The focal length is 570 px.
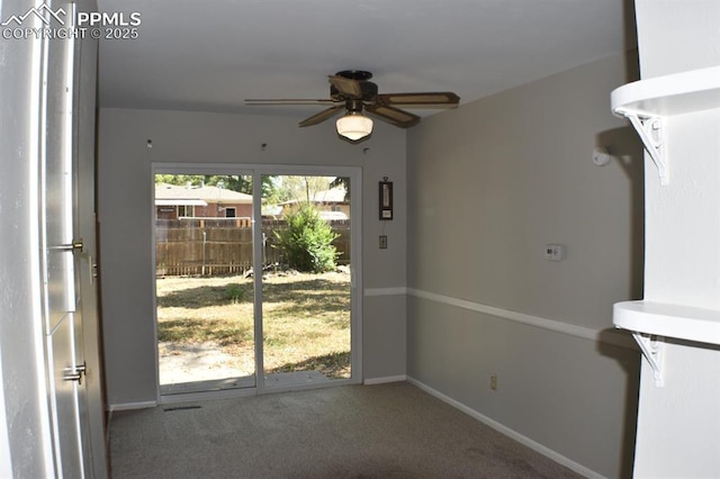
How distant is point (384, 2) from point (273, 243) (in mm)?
3060

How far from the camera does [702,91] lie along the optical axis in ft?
3.42

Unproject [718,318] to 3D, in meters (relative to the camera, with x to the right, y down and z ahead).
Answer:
(0.67, 0.15, 1.06)

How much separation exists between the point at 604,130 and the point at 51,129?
2971 mm

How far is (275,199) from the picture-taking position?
5.23 meters

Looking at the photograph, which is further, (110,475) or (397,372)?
(397,372)

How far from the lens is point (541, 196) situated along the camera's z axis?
3.82 m

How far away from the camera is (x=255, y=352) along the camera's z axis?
16.9 feet

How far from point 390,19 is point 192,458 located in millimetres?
3012

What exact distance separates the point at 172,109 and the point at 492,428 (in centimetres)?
364

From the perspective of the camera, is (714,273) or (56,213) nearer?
(714,273)

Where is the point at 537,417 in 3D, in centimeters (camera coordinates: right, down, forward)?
(121, 122, 388)

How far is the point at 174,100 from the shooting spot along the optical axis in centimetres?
445

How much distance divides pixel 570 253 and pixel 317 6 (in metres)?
2.16

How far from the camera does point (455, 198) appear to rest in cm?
481

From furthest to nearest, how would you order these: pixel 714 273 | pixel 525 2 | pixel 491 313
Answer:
pixel 491 313, pixel 525 2, pixel 714 273

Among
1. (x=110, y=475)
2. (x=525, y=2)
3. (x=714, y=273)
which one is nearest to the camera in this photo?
(x=714, y=273)

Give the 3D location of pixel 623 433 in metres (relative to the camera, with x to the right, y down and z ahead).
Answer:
(1.49, 1.10, 3.22)

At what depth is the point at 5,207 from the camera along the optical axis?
0.87 m

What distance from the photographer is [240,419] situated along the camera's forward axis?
14.8ft

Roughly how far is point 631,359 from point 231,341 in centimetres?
332

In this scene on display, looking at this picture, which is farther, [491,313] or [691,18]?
[491,313]

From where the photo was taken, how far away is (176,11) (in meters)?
2.55
